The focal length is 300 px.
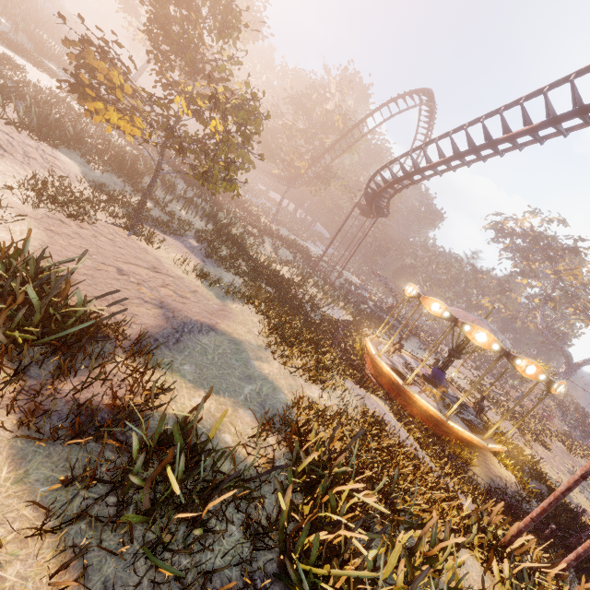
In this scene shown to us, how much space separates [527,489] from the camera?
477 inches

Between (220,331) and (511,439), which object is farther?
(511,439)

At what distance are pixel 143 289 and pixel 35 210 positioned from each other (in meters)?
3.70

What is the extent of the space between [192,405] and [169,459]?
222 cm

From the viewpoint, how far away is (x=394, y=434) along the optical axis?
8.88 m

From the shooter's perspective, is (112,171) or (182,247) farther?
(112,171)

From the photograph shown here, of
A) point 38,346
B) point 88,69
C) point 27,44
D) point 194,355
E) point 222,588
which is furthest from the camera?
point 27,44

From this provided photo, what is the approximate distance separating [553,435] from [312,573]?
36.2 meters

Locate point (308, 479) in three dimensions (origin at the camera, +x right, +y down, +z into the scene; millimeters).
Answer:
(217, 3003, 4793)

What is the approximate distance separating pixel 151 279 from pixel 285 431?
5595 mm

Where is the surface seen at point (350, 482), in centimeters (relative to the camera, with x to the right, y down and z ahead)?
(94, 315, 496)

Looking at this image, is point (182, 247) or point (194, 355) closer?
point (194, 355)

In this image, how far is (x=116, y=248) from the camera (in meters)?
8.85

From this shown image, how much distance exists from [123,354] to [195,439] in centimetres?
208

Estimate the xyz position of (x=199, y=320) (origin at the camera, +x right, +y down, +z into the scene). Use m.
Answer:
(-2.57, 0.68, 7.93)

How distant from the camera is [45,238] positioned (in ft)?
23.5

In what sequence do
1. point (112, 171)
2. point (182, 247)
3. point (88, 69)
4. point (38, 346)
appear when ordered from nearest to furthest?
point (38, 346), point (88, 69), point (182, 247), point (112, 171)

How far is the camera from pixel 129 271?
8.09 meters

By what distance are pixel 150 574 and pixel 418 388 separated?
13.3 meters

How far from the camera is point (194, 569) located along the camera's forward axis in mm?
3232

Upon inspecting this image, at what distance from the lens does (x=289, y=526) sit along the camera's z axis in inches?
168

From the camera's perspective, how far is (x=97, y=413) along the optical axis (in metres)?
3.72

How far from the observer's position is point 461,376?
28.5 meters
